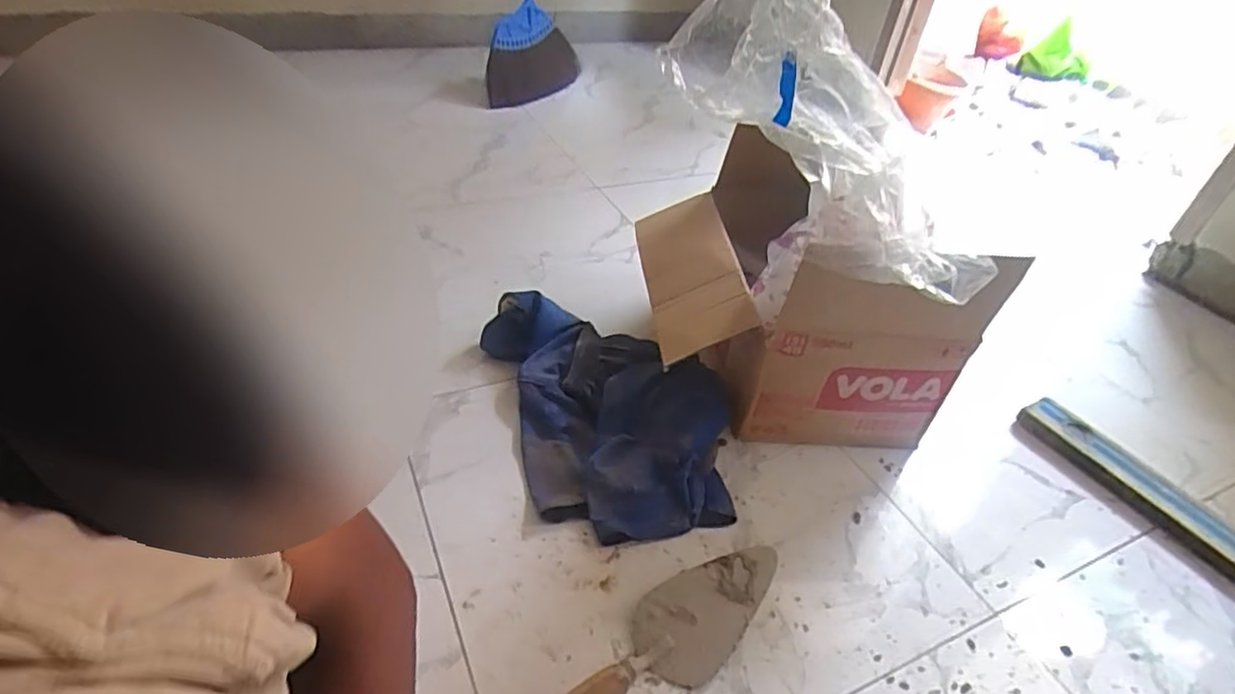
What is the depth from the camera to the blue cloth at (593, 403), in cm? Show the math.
Opposite edges: (502, 296), (736, 518)
Physical size across the line of sight ~ 40.7 cm
Size in the image = sqrt((736 - 502)**2 + (518 - 296)**2) = 323 px
Focal length ~ 640 px
Depth = focal length * physical size / size in the image = 640 * 40.7 / 323 = 80.6 cm
